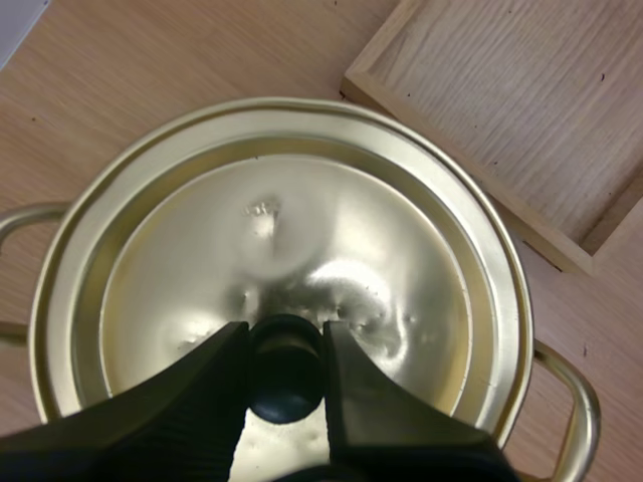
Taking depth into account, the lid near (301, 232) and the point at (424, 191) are 45 mm apart.
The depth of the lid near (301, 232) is 141 mm.
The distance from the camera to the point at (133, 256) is 138 mm.
